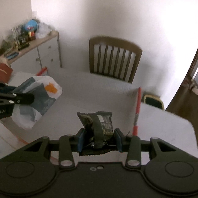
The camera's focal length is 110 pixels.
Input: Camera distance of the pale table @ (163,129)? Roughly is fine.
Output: Approximately 30 centimetres
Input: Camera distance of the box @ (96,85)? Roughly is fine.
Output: Approximately 30 centimetres
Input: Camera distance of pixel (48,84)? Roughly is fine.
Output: Approximately 20 centimetres
